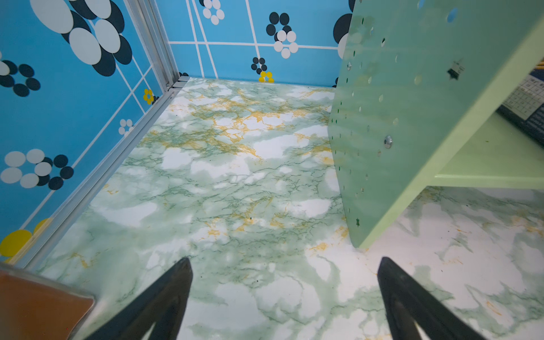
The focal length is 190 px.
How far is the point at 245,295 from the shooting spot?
0.587 feet

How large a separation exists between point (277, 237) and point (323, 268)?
56 millimetres

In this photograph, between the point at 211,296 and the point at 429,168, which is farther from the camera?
the point at 211,296

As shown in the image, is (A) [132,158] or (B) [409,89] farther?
(A) [132,158]

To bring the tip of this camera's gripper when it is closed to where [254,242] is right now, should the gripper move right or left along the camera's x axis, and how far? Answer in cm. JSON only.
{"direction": "left", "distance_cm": 3.1}

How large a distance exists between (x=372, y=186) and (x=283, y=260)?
0.373 feet

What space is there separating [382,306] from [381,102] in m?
0.17

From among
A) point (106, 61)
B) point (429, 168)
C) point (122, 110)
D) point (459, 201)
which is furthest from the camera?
point (122, 110)

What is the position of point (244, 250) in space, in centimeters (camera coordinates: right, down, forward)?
(-4.2, 9.3, 20.5)

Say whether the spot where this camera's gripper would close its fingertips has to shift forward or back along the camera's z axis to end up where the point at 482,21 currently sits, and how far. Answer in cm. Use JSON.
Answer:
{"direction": "back", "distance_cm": 1.7}

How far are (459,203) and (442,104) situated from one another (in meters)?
0.24

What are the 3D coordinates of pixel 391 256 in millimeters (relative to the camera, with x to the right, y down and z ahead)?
(117, 101, 208)

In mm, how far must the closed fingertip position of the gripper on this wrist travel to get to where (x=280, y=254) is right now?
119

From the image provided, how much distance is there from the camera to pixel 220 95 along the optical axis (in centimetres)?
40.1

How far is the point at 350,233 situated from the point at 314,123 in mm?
199

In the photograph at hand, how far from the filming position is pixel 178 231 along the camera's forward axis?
0.703 feet

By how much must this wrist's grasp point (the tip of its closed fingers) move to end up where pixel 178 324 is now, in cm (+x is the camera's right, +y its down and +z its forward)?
(-4.8, 2.1, -0.7)

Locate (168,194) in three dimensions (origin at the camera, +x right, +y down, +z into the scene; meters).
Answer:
(-0.148, 0.044, 0.244)

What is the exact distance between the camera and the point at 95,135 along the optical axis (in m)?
0.32

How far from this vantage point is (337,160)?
0.27 meters

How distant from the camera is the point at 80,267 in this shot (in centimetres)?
18.7

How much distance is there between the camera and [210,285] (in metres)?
0.18

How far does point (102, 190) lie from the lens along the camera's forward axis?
24.2 centimetres

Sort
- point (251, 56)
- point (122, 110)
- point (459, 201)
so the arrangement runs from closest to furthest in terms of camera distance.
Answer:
point (459, 201), point (122, 110), point (251, 56)

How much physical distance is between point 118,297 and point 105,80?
0.33m

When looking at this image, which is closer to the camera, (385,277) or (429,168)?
(385,277)

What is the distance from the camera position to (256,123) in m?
0.35
